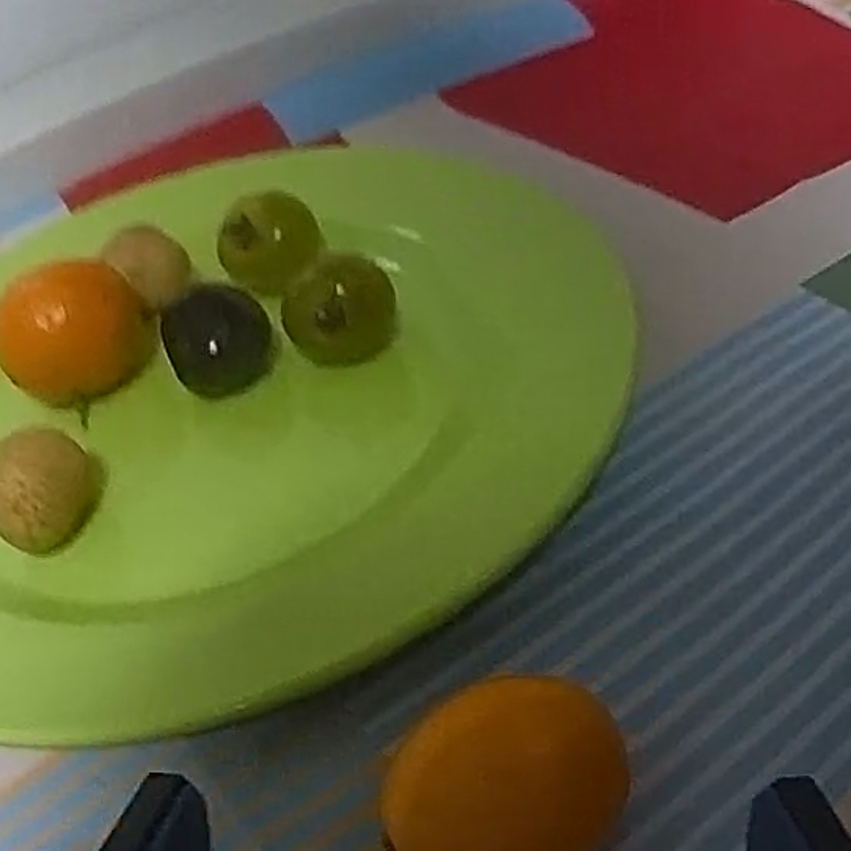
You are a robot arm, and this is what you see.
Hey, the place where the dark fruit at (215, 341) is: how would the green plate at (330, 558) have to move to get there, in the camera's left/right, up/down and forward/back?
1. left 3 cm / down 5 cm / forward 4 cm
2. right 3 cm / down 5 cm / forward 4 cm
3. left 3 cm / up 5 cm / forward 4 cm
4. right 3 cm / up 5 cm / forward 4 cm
3.
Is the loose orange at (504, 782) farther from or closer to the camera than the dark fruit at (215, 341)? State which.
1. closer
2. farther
1.
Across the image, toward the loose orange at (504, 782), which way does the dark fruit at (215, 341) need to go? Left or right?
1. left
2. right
2.
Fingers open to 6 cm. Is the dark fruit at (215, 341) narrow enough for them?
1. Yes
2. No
1.
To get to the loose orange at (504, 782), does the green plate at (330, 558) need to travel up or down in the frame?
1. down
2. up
1.
